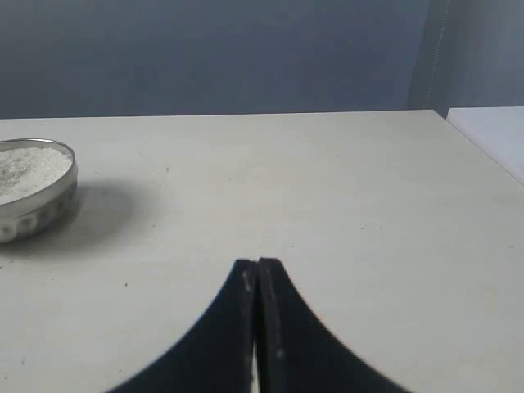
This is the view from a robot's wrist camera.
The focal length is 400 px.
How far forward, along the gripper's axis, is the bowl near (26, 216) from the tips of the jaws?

23 cm.

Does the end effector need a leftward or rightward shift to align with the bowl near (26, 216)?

Should be left.

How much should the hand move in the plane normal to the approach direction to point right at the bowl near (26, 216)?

Move 21 cm left and 9 cm down.

